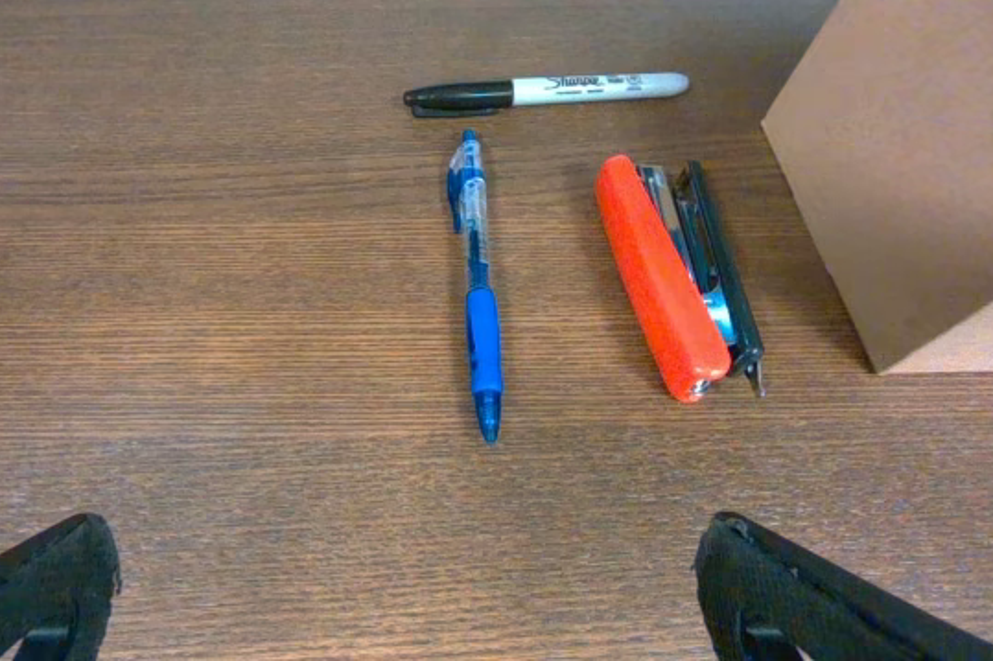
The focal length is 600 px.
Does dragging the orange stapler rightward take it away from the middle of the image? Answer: yes
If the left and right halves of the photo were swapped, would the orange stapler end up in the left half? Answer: yes
